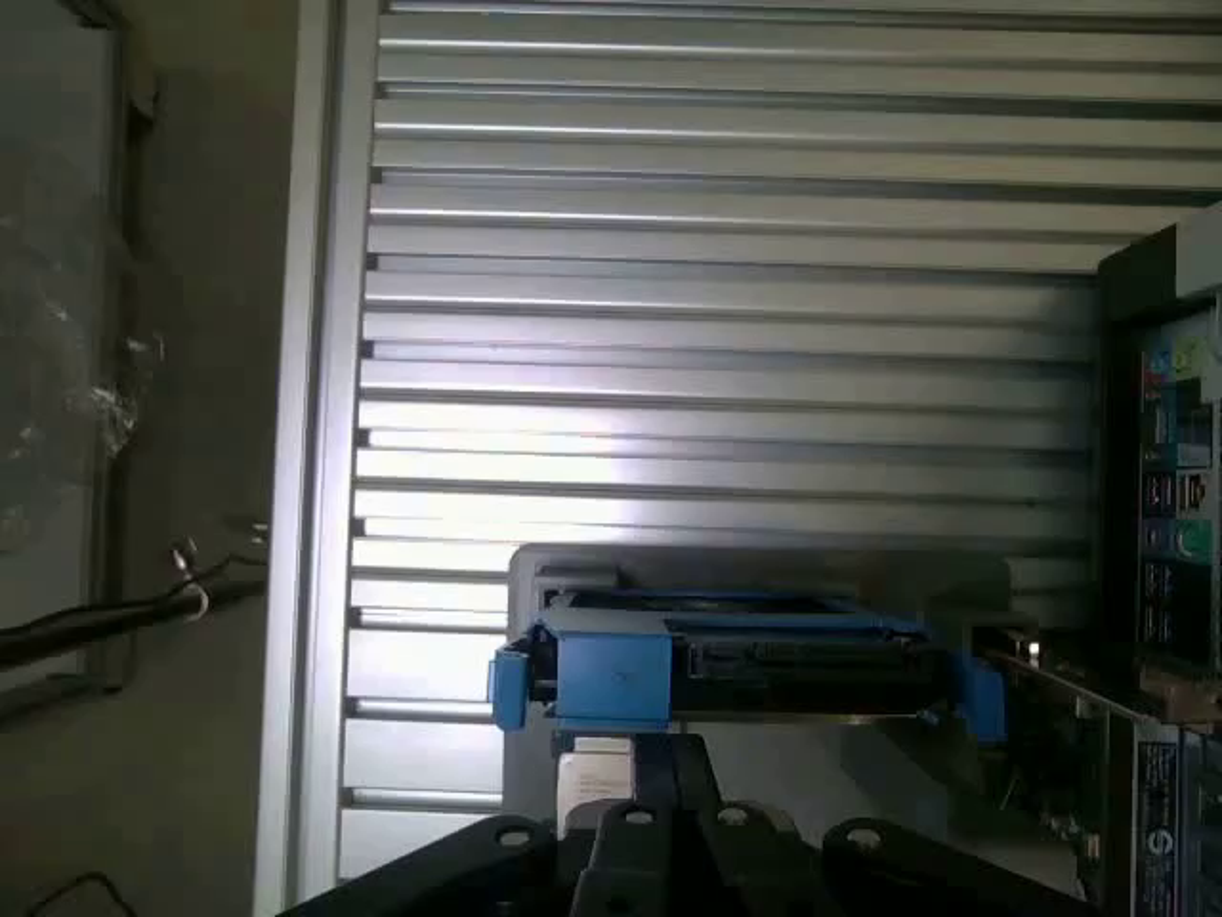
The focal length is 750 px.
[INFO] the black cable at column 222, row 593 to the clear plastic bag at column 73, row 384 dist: 73.5 centimetres
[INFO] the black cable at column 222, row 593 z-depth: 52.8 centimetres
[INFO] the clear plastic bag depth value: 104.5 centimetres
